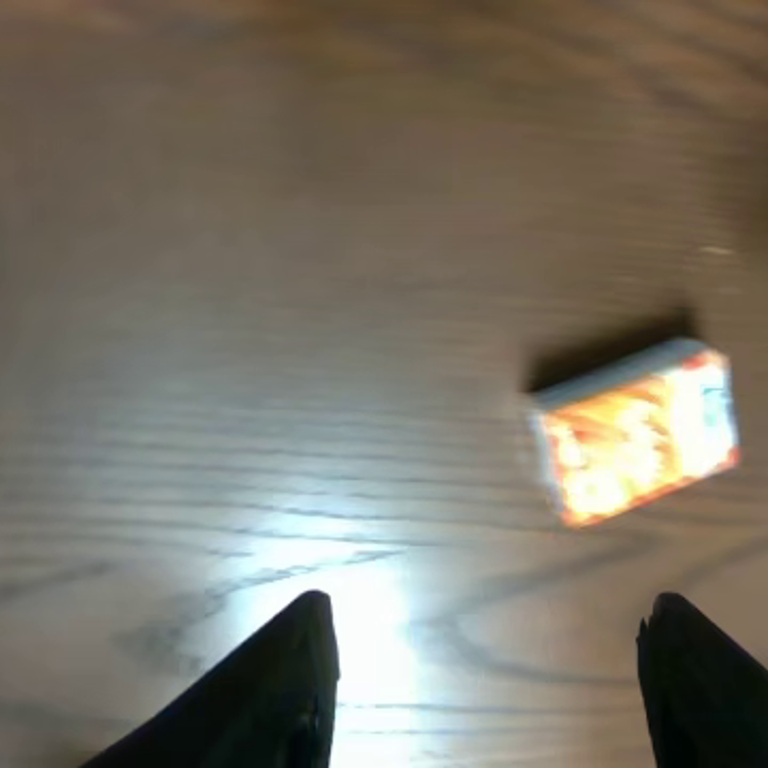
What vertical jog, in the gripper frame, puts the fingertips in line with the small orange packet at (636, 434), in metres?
0.06 metres down
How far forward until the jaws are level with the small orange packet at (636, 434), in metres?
Approximately 0.16 metres
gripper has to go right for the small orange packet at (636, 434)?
Yes
